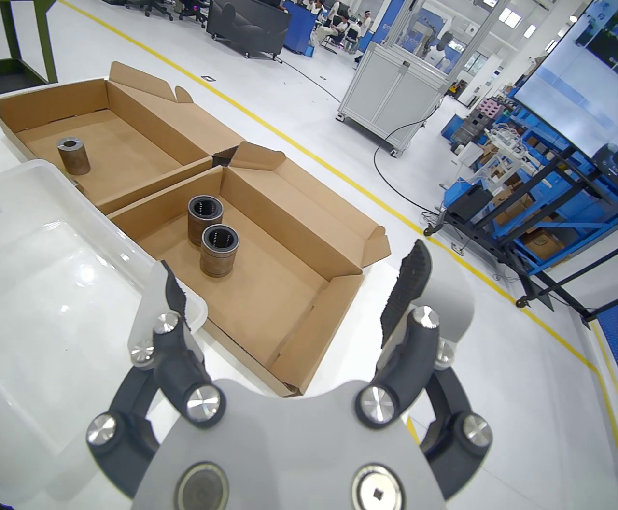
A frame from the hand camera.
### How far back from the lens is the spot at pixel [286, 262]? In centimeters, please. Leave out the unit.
43.1

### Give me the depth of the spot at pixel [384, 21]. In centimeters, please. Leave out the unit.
524.3

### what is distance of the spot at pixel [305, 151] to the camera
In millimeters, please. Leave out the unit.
1988

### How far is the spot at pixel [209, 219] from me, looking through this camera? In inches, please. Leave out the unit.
13.6

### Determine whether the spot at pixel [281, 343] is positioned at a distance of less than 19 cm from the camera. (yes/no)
no

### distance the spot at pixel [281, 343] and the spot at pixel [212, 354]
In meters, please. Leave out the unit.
0.097

